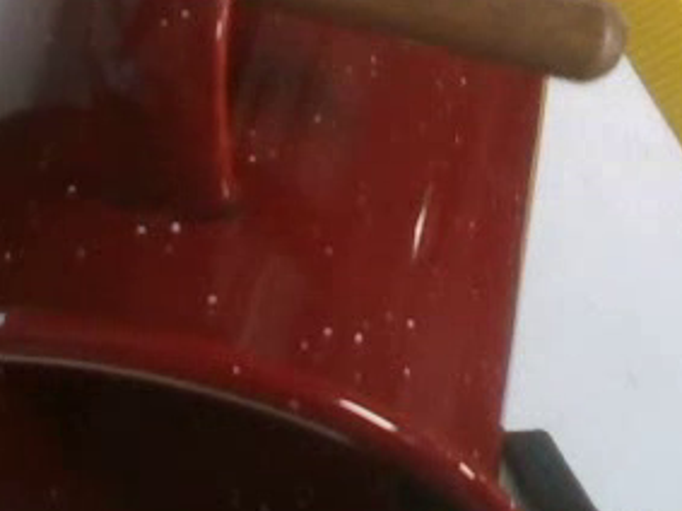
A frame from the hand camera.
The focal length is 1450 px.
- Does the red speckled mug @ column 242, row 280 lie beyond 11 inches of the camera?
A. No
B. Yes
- A. No
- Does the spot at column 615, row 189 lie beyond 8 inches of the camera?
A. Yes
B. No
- A. Yes
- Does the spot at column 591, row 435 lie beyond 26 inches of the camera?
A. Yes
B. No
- B. No
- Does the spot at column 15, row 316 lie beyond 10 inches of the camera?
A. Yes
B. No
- B. No
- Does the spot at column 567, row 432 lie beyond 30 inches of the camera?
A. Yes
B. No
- B. No
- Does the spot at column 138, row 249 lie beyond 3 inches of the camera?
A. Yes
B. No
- A. Yes
